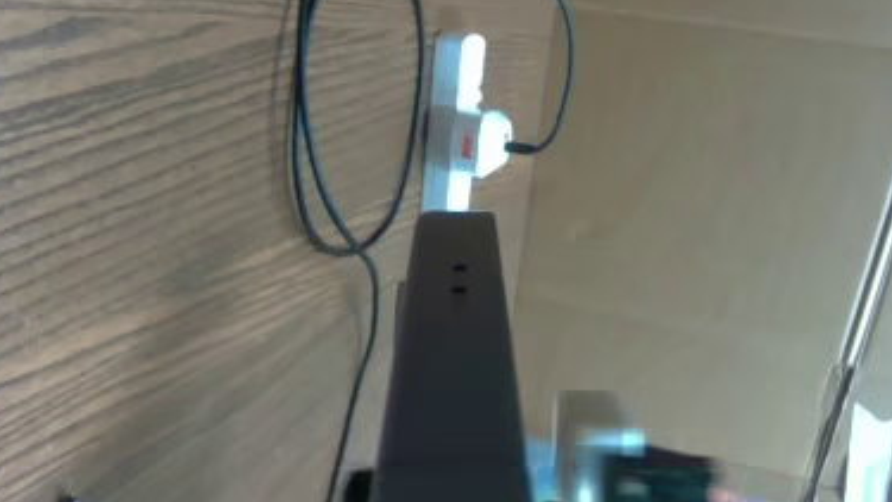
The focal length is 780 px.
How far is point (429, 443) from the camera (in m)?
0.086
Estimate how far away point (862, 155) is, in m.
0.882
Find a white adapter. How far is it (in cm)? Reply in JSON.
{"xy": [469, 132], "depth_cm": 59.7}
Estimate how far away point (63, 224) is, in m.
0.287
